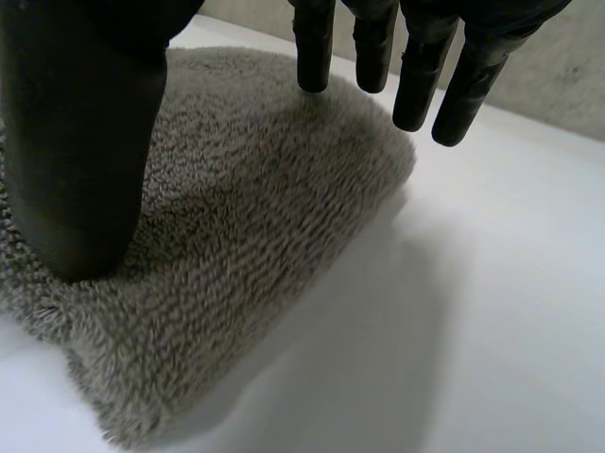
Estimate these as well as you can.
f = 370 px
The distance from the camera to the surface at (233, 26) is 79.9 centimeters.
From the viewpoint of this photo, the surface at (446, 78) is 61.4 centimeters away.
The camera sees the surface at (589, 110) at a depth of 51.9 centimeters.
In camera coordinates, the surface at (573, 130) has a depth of 53.7 centimeters.
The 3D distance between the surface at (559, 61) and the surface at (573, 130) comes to 10.0 centimeters.
